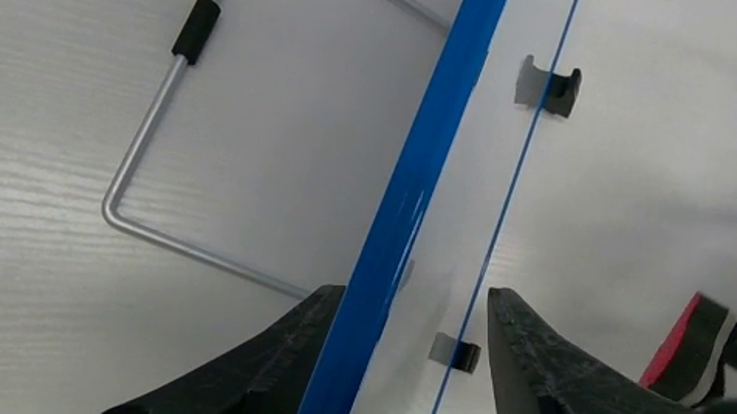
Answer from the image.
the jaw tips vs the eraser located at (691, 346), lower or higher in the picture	Higher
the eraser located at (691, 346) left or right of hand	Right
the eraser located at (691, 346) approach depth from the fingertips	1.1 inches
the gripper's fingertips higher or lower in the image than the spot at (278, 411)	Higher
